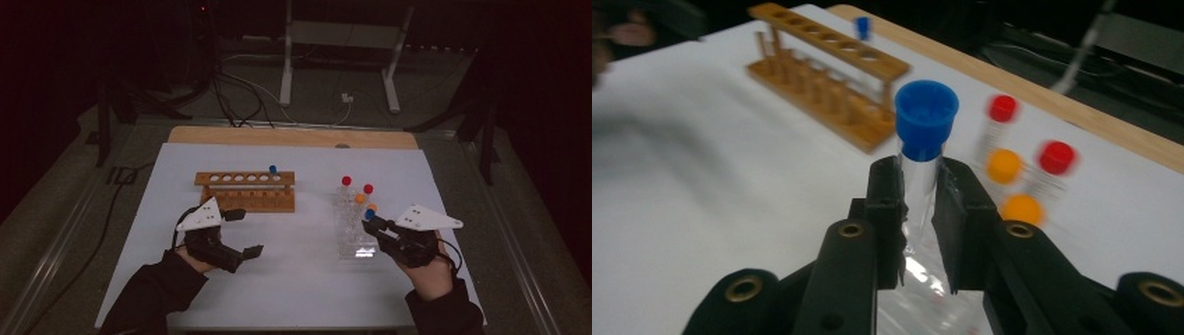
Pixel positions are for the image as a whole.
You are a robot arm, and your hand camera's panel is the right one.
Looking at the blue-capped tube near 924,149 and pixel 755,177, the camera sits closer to the blue-capped tube near 924,149.
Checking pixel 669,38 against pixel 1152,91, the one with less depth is pixel 669,38.
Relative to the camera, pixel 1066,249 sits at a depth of 0.28 meters.
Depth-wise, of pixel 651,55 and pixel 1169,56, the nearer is pixel 651,55.
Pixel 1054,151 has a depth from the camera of 0.18 meters.
